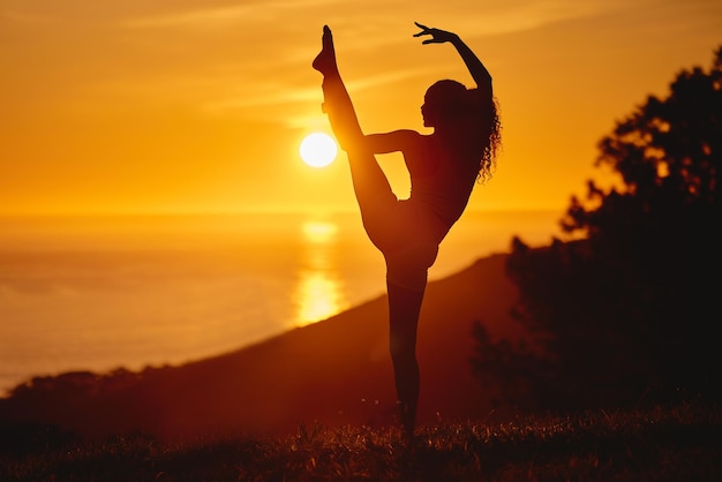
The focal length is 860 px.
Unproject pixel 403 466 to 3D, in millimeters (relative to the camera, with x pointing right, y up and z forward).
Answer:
(285, -1525, 5801)

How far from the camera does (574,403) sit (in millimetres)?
23391

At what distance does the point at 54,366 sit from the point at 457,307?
130ft

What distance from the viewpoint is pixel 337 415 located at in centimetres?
3488

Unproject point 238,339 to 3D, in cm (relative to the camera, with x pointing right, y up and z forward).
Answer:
(-1137, -913, 7938)

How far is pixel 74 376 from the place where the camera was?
51750mm

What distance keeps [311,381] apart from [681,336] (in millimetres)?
22984

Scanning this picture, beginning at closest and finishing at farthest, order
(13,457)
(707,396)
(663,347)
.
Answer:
1. (13,457)
2. (707,396)
3. (663,347)

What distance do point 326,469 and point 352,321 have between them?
46117 mm

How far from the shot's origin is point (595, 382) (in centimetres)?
2345

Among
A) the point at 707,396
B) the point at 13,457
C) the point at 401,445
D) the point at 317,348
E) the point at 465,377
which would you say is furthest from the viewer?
the point at 317,348

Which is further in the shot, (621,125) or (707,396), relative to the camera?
(621,125)

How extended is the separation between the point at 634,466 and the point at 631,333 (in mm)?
18614

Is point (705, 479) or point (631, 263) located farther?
point (631, 263)

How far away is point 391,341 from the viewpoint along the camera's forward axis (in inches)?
259

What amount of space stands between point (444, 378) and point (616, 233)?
1637cm

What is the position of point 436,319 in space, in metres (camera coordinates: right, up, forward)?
(4.06, -4.25, 46.09)

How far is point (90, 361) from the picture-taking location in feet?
249

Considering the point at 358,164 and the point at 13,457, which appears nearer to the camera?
the point at 358,164

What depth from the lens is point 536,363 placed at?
24844 millimetres

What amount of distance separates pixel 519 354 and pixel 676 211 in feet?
19.8

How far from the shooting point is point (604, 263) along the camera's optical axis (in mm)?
24016

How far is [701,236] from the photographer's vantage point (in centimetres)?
2248
